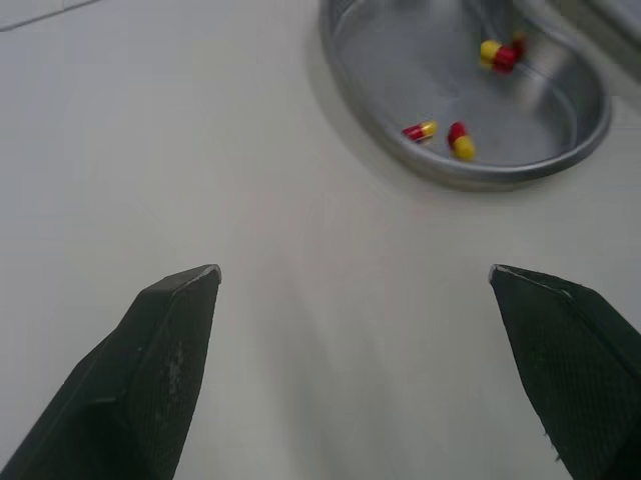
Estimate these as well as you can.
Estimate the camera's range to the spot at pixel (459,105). That's 8.3 inches.
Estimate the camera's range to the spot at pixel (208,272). That's 3.7 inches.
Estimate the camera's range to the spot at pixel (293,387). That's 6.0 inches.
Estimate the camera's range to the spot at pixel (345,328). That's 6.4 inches.
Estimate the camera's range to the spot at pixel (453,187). That's 7.4 inches.
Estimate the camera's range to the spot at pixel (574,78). That's 7.7 inches.
